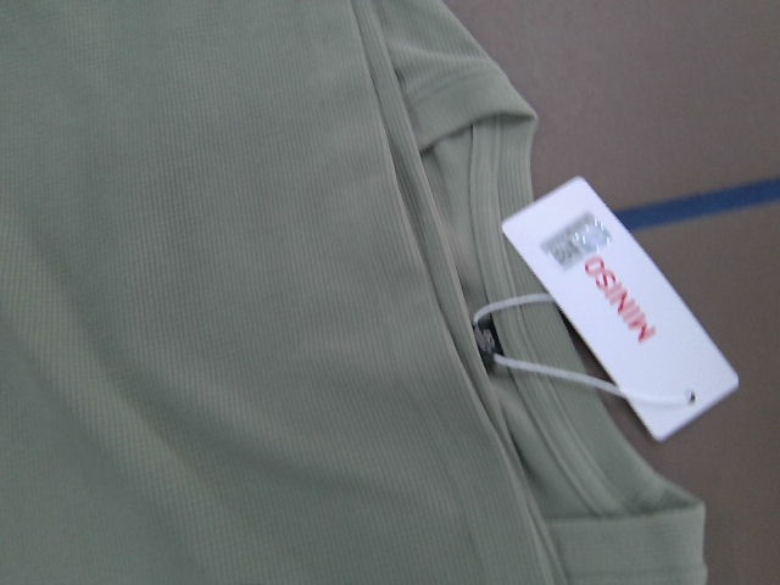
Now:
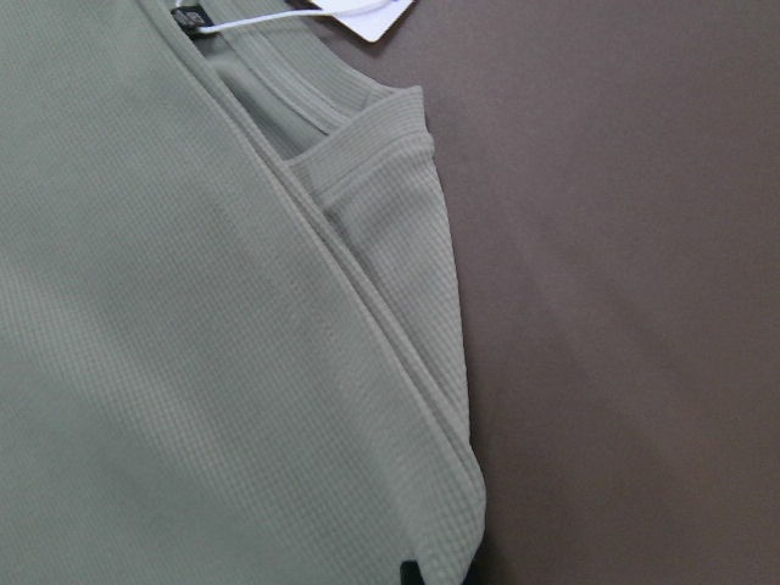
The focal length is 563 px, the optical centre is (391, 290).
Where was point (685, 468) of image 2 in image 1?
out of view
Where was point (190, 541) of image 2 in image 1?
out of view
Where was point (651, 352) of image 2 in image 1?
out of view
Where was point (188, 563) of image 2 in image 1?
out of view
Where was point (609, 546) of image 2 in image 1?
out of view
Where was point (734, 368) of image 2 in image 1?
out of view
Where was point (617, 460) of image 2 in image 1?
out of view
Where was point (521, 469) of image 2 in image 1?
out of view
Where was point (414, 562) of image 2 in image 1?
out of view
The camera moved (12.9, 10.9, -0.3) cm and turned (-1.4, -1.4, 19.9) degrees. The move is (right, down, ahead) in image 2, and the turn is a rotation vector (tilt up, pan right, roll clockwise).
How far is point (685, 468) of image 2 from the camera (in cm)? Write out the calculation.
Same point in image 1: out of view, so can't triangulate
Depth by eye ≈ 16.8 cm
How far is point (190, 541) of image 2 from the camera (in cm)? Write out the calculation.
Same point in image 1: out of view, so can't triangulate
Depth by eye ≈ 17.7 cm
